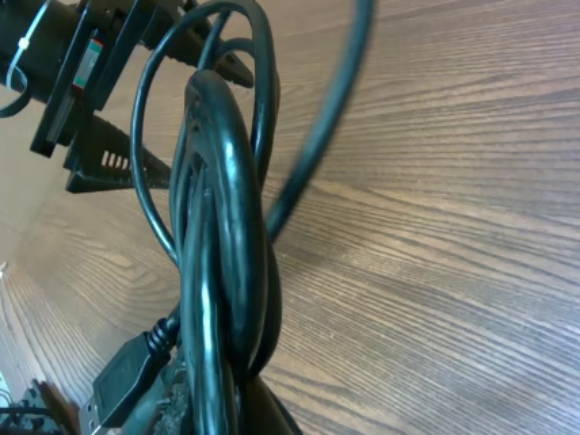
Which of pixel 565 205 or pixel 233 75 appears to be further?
pixel 565 205

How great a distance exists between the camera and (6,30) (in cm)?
20.3

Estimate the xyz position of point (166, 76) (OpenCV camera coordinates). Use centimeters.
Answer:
(-23.6, -26.8, 81.6)

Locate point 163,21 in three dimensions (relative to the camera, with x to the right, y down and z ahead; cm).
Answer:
(-6.2, -9.7, 21.1)

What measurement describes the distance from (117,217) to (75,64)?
1.601 ft

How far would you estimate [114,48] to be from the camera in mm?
212

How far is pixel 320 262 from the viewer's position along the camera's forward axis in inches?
15.72

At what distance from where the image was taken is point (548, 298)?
0.290 m

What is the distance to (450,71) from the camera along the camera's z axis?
0.419m

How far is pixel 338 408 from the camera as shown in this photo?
1.075 feet

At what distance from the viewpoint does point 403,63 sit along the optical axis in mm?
459

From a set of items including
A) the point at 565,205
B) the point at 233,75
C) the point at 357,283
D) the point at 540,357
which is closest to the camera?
the point at 233,75

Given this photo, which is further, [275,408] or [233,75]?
[233,75]

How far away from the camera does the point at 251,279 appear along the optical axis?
0.076m

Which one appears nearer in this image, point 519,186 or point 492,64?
point 519,186

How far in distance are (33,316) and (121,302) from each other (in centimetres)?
25.7

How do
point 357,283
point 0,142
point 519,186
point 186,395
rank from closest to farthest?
point 186,395, point 519,186, point 357,283, point 0,142

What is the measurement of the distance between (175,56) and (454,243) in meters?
0.236

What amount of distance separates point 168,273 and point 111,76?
1.104 ft

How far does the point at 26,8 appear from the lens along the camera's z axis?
0.675 feet

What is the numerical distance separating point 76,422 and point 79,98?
0.433 meters

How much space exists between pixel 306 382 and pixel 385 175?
0.624 feet

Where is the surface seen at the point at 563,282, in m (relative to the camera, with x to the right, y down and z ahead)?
(0.165, 0.040, 0.289)
